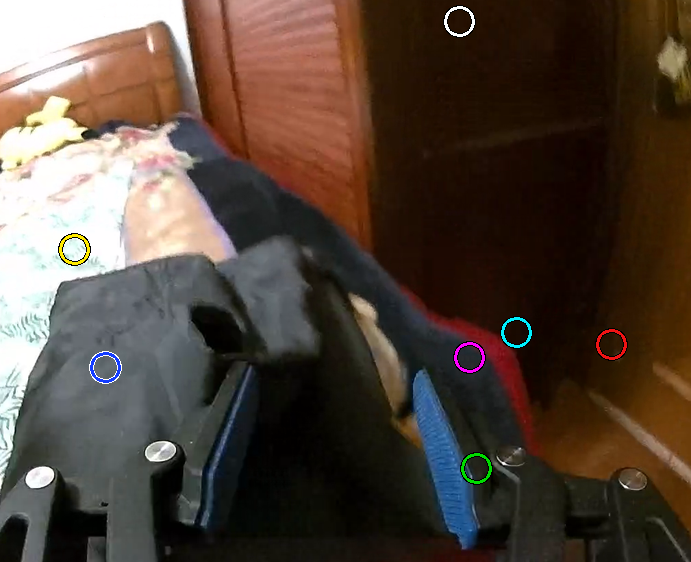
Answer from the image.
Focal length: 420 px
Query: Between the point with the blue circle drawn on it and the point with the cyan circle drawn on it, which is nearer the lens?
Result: The point with the blue circle drawn on it.
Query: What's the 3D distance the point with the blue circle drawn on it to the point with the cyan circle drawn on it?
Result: 724 millimetres.
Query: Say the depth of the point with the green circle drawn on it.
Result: 74 millimetres.
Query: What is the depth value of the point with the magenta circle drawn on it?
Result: 360 millimetres.
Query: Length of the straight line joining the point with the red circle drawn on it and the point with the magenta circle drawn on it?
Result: 735 millimetres.
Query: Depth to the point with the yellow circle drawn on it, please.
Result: 673 millimetres.
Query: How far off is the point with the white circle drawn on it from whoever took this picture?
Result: 425 millimetres.
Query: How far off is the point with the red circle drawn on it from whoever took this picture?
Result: 861 millimetres.
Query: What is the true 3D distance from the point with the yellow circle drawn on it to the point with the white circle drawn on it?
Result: 741 millimetres.
